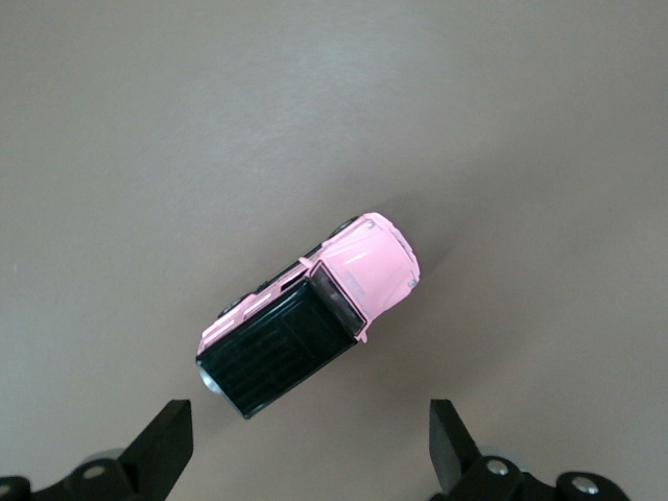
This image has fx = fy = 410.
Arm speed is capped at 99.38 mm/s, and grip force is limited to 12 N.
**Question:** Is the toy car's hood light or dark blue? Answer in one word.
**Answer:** Pink

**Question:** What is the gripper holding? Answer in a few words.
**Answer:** Nothing; it's open and empty.

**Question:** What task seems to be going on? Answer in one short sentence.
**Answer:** The gripper seems to be approaching a toy car to pick it up.

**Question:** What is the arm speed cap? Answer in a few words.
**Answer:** 99.38 mm/s

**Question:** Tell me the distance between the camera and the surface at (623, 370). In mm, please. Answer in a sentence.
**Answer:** The camera is separated from the surface at (623, 370) by 264 mm.

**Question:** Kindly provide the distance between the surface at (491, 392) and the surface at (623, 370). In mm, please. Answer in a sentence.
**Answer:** In the real scene, the surface at (491, 392) and the surface at (623, 370) are separated by 89 mm, point to point.

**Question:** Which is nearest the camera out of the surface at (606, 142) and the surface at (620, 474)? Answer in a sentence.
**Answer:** Comparing the surface at (606, 142) and the surface at (620, 474), the smaller distance from the camera belongs to the surface at (606, 142).

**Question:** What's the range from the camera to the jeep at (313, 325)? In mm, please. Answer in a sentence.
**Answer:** In this image, the depth of the jeep at (313, 325) is roughly 202 mm.

